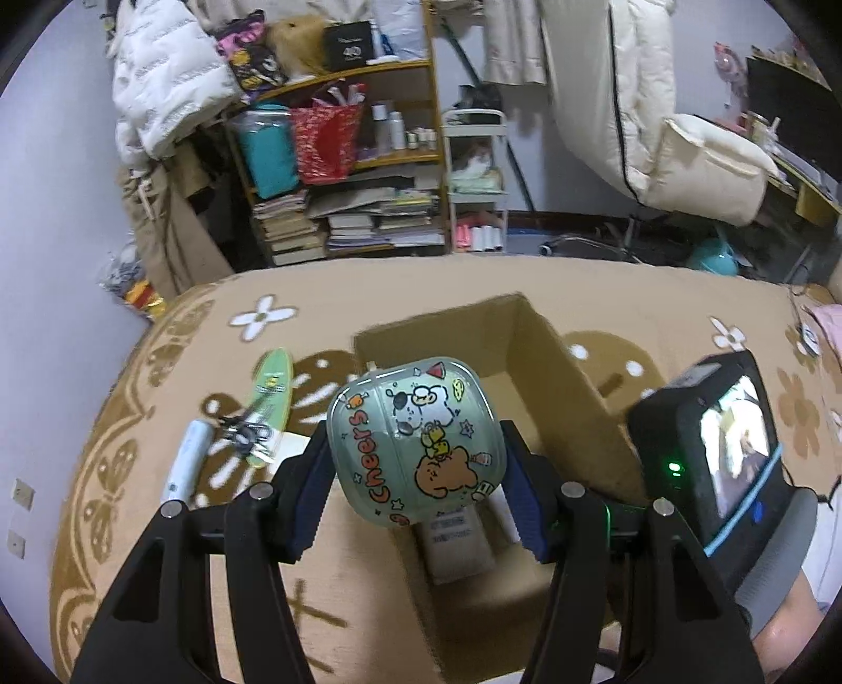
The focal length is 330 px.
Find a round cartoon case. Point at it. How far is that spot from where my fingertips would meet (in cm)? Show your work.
Where the fingertips would meet: pixel (415, 428), depth ≈ 13.1 cm
Round cartoon case: pixel (413, 435), depth ≈ 9.8 cm
Ahead = object depth - fingertip depth = 9.8 - 13.1 = -3.3 cm
Right of the fingertips ≈ -0.1 cm
Down from the fingertips ≈ -0.6 cm
Total distance = √(ahead² + right² + down²) = √((-3.3)² + (-0.1)² + (-0.6)²) = 3.4 cm
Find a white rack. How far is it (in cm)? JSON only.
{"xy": [451, 129], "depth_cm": 81.9}
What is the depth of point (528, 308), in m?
0.25
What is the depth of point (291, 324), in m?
0.42
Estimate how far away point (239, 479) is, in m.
0.28
